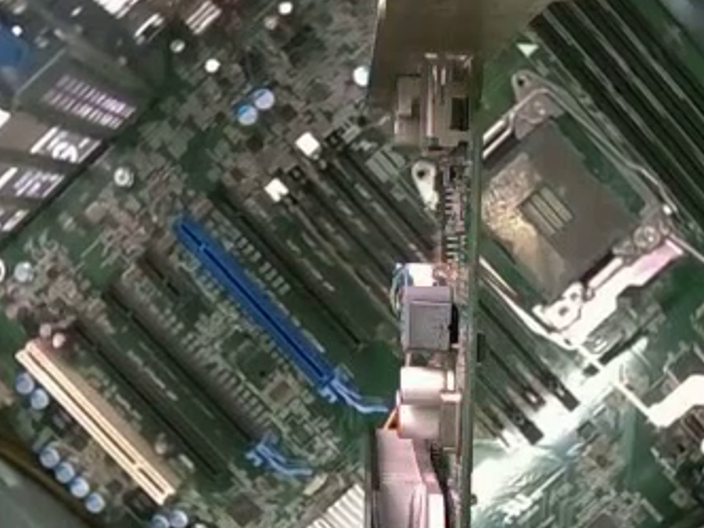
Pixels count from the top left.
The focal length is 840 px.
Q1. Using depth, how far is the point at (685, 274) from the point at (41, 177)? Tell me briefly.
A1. Roughly 10.4 inches in a straight line.

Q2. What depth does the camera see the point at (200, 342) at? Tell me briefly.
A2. Around 13.9 inches.

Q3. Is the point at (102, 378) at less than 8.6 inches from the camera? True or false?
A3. false

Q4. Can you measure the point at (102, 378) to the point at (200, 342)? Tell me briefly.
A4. About 1.7 inches.

